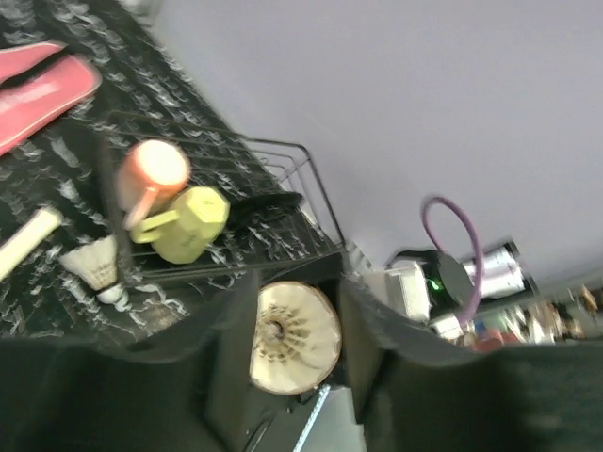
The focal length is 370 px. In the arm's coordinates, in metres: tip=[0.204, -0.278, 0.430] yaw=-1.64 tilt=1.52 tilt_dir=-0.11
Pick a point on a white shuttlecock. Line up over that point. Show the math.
White shuttlecock: pixel (298, 330)
Spot straight below the gripper: (68, 418)
Gap right in the picture ≈ 0.059 m
Gap up in the picture ≈ 0.015 m
Picture right, in the arm's axes = (cos(yaw), sin(yaw)) = (cos(-1.64), sin(-1.64)) = (-0.069, -0.998)
Picture up, in the arm's axes = (-sin(yaw), cos(yaw)) = (0.998, -0.069)
Move = gap right * picture right + gap up * picture up = 0.059 * (-0.069, -0.998) + 0.015 * (0.998, -0.069) = (0.011, -0.060) m
Goal = tip + move = (0.204, -0.278) + (0.011, -0.060) = (0.215, -0.338) m
Length of the move = sqrt(0.011^2 + (-0.060)^2) = 0.061 m
Lined up before the move (within 0.02 m)? 0.061 >= 0.02, so no
